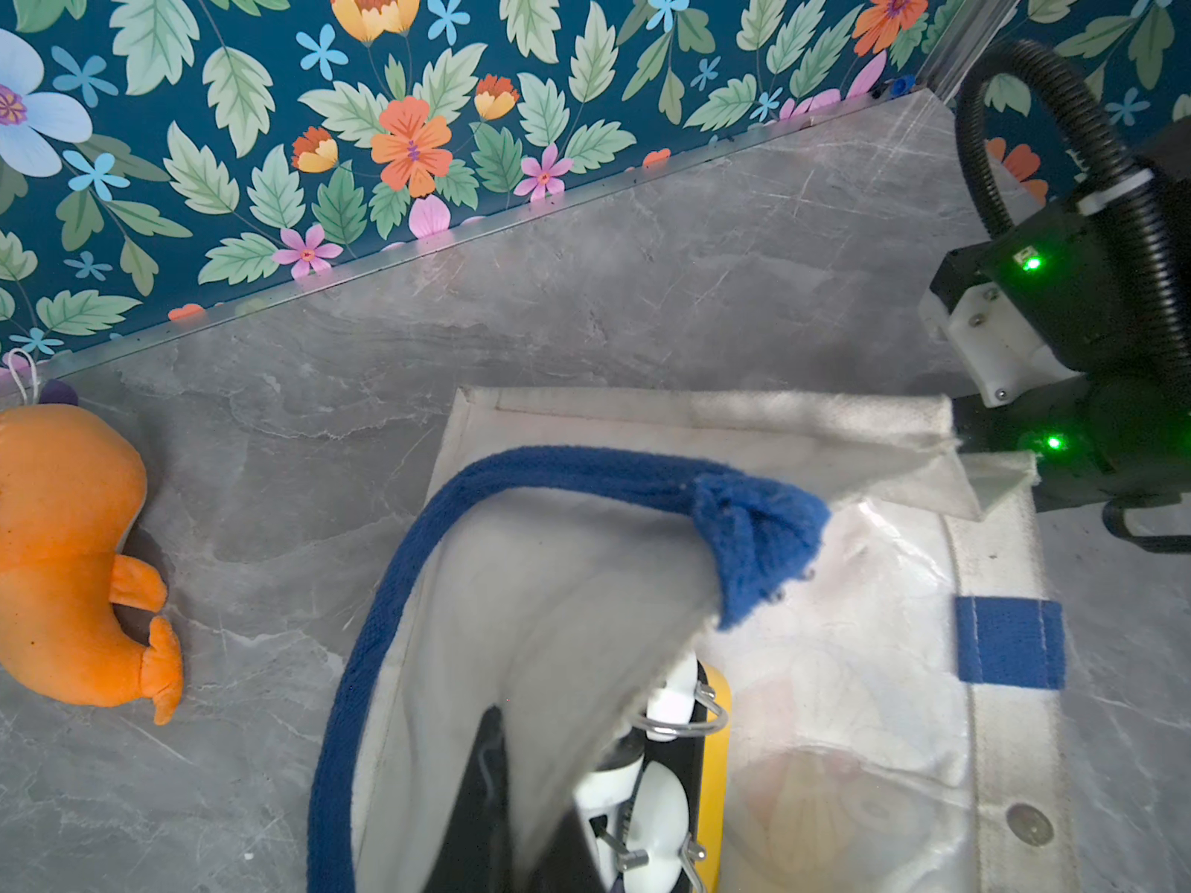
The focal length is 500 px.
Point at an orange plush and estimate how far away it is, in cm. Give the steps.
Location: (33, 491)
Opposite edges: (17, 408), (70, 702)
Apparent span = sqrt((70 - 17)^2 + (702 - 408)^2) = 299 px
Actual span ≈ 18.7 cm
Depth = focal length * actual span / apparent span = 500 * 18.7 / 299 = 31.3 cm
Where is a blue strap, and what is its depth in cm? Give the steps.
Location: (1011, 630)
Opposite edges: (1009, 685), (1011, 598)
Apparent span = sqrt((1011 - 1009)^2 + (685 - 598)^2) = 87 px
Actual span ≈ 4.0 cm
Depth = focal length * actual span / apparent span = 500 * 4.0 / 87 = 23.0 cm
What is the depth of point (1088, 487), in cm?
22.2
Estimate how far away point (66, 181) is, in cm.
36.7
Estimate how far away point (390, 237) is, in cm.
50.1
